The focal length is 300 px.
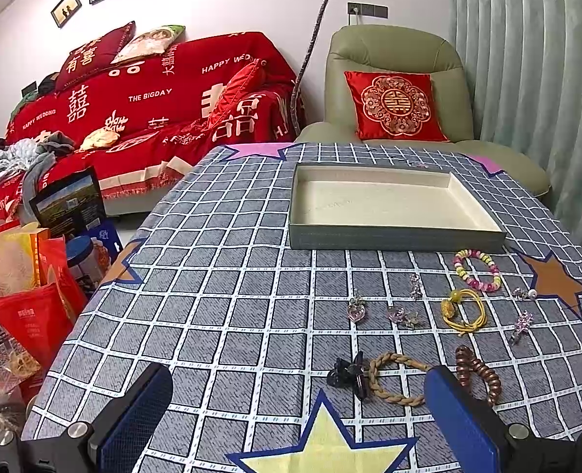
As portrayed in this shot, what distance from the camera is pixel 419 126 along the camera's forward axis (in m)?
1.162

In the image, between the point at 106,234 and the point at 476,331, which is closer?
the point at 476,331

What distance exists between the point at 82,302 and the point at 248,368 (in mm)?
432

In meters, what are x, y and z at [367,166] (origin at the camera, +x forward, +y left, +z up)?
(0.510, -0.133, 0.125)

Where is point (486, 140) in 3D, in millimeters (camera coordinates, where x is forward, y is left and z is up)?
(1298, -1019, 552)

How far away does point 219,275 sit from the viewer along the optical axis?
32.9 cm

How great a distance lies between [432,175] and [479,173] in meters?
0.222

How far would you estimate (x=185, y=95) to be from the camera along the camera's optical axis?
5.203 feet

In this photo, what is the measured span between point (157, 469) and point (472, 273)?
377mm

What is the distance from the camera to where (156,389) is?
0.283 feet

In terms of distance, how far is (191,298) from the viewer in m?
0.301

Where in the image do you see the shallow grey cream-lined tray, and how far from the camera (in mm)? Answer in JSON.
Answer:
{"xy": [396, 239], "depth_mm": 341}

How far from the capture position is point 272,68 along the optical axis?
61.91 inches

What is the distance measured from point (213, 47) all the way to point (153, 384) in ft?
6.230

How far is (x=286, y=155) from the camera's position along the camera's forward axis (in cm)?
66.7

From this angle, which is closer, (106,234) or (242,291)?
(242,291)

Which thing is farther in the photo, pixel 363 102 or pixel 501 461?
pixel 363 102

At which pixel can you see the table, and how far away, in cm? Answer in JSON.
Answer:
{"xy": [206, 288], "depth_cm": 31.3}

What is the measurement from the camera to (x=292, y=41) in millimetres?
1616
